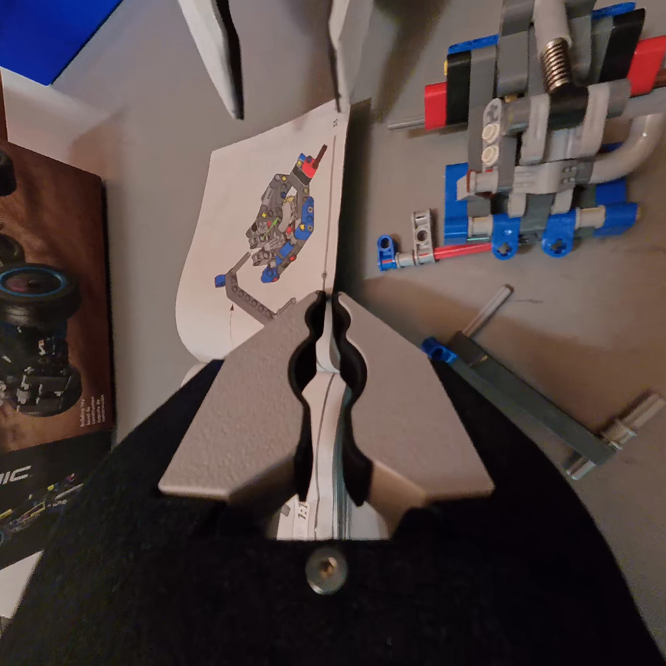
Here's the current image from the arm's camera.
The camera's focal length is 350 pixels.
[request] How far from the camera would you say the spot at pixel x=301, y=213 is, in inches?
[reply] The spot at pixel x=301, y=213 sits about 6.6 in away.
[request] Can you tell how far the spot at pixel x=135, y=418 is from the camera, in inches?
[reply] 9.8 in, roughly.
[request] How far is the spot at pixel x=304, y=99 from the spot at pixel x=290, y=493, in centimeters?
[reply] Estimated: 19.3 cm.
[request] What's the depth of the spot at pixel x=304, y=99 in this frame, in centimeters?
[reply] I'd say 18.3 cm.
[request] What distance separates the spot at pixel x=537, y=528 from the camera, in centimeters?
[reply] Close to 5.9 cm.
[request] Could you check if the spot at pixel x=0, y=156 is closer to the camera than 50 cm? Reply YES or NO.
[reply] YES
